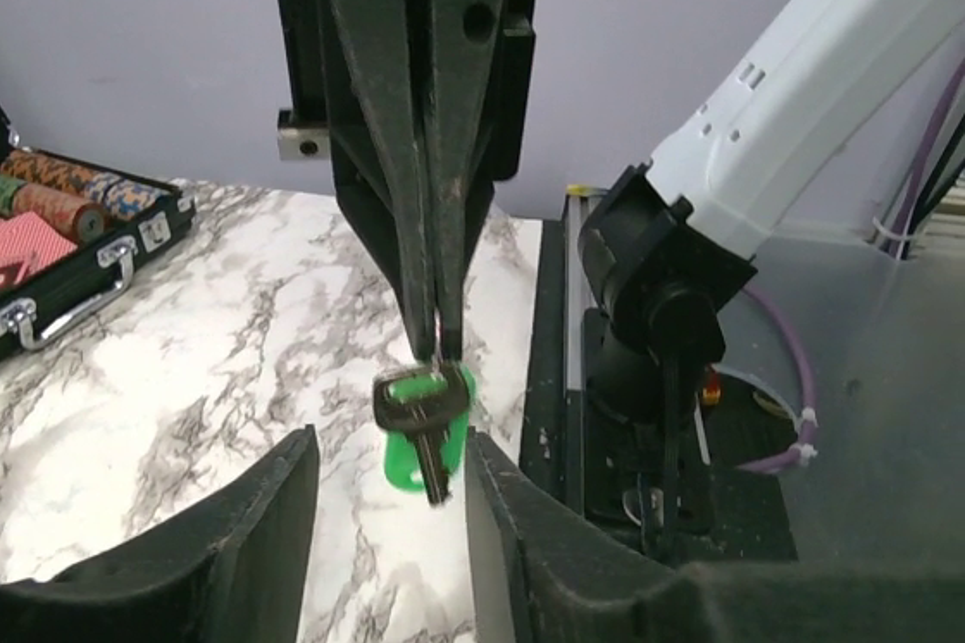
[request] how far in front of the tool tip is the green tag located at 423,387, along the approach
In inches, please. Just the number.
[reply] 0.8
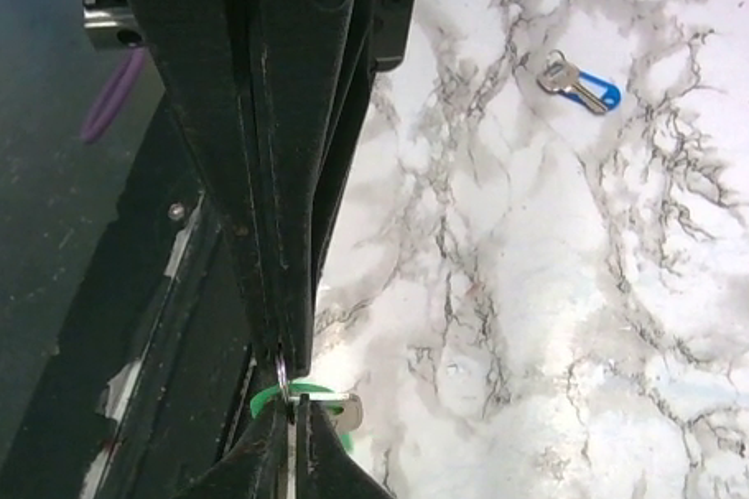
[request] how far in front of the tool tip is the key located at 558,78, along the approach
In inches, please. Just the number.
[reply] 12.8
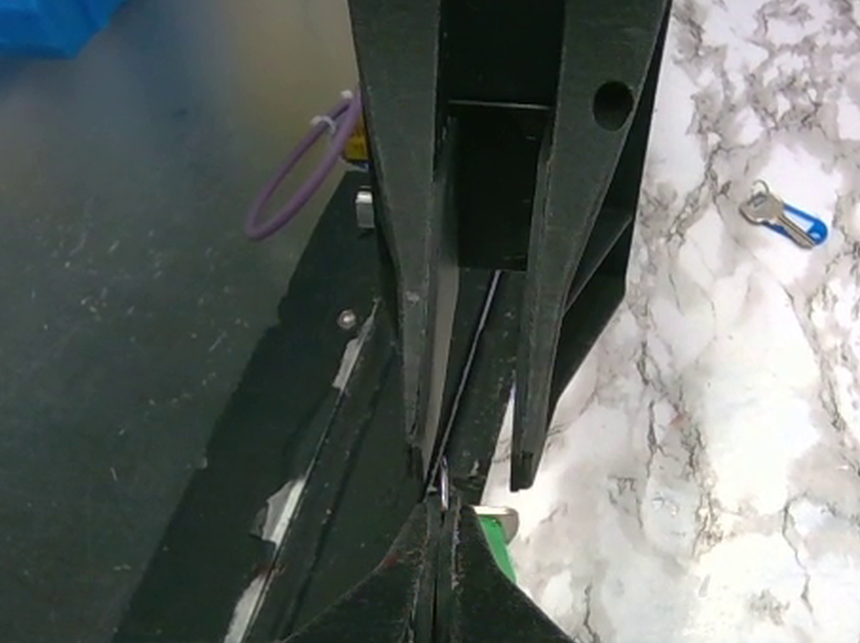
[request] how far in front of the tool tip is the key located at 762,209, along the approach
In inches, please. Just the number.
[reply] 12.8
